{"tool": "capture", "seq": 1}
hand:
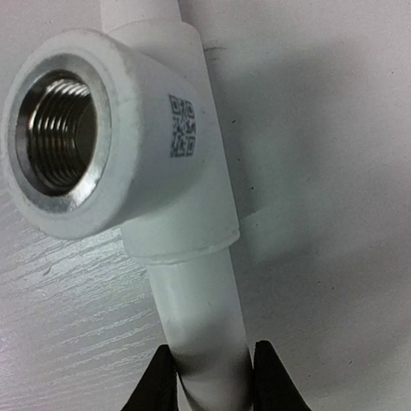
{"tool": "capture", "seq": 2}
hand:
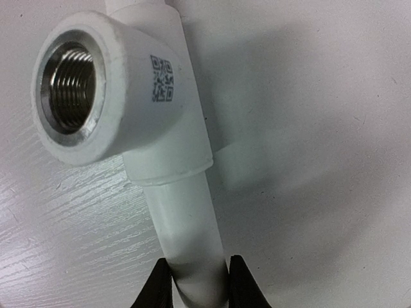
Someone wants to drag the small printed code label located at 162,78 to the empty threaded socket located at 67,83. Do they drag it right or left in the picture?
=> left
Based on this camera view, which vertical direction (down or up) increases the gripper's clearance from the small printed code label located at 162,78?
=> down
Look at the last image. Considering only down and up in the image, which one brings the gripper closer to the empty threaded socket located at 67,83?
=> up
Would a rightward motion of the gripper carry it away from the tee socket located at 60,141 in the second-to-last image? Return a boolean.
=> true
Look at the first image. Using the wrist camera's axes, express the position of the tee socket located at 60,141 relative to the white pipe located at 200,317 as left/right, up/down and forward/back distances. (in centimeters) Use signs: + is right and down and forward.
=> (-2.9, -4.5, -2.4)
